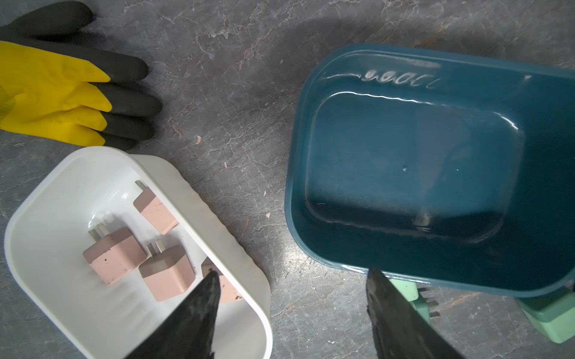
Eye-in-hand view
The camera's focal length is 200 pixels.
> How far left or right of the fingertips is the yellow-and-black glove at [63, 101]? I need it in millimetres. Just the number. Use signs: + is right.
-233
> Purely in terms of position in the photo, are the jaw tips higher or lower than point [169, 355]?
higher
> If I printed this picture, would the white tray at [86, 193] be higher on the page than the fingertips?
yes
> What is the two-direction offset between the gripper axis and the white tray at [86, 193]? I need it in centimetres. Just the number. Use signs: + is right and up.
[-21.6, -2.5]
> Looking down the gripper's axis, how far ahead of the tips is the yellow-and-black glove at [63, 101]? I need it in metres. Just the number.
0.154
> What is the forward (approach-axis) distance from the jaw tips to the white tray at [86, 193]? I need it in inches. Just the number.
4.7
